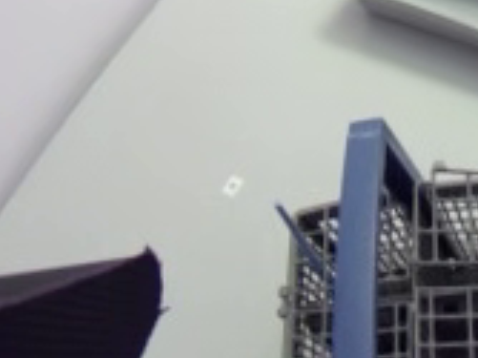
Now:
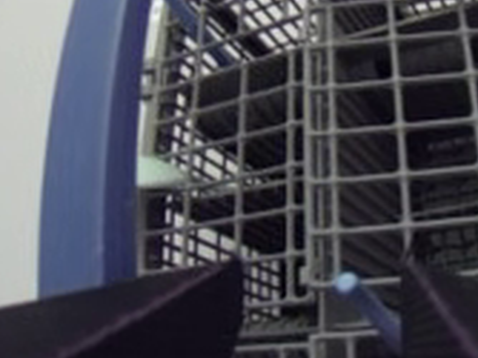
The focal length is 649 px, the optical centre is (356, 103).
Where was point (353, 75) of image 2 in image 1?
[437, 335]
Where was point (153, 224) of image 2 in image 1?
out of view
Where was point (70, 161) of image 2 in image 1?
out of view
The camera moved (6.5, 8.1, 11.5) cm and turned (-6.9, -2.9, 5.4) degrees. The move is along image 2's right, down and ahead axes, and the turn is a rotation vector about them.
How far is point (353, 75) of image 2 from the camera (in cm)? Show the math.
Same point in image 1: (437, 335)
Lens distortion: too large to triangulate
Estimated depth ≈ 19.8 cm
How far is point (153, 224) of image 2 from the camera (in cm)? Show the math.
Same point in image 1: out of view, so can't triangulate
Estimated depth ≈ 21.7 cm
